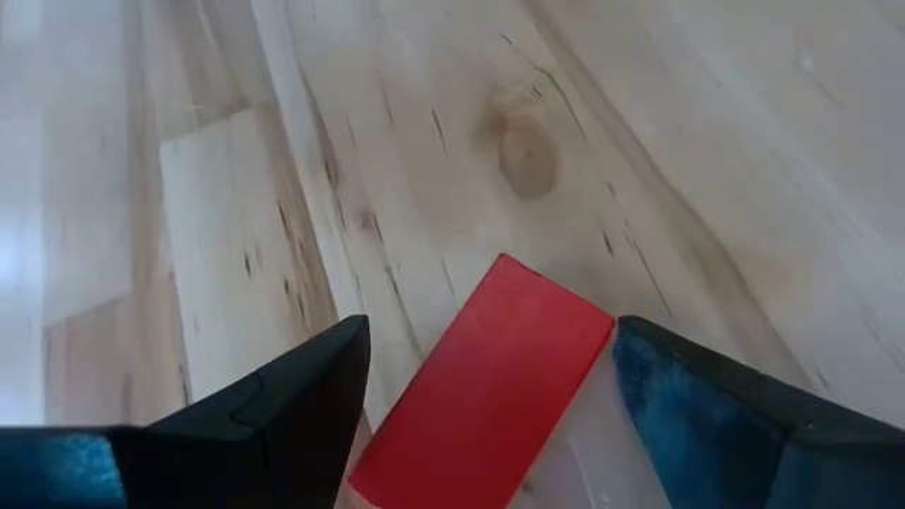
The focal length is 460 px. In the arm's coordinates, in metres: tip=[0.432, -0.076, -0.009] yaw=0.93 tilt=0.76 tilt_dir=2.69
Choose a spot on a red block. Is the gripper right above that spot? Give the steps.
Red block: at (487, 389)
Going straight down, the gripper lands at: (497, 338)
Offset right in the picture ≈ -0.002 m
Offset up in the picture ≈ -0.013 m
Picture right, in the arm's axes = (cos(yaw), sin(yaw)) = (cos(0.93), sin(0.93)) = (0.598, 0.802)
Picture up, in the arm's axes = (-sin(yaw), cos(yaw)) = (-0.802, 0.598)
Move = offset right × picture right + offset up × picture up = -0.002 × (0.598, 0.802) + (-0.013) × (-0.802, 0.598) = (0.009, -0.009) m
New position = tip + move = (0.432, -0.076) + (0.009, -0.009) = (0.441, -0.085) m
Length of the move = √(0.009² + (-0.009)²) = 0.013 m
Lined up (within 0.02 m)? 0.013 < 0.02, so yes
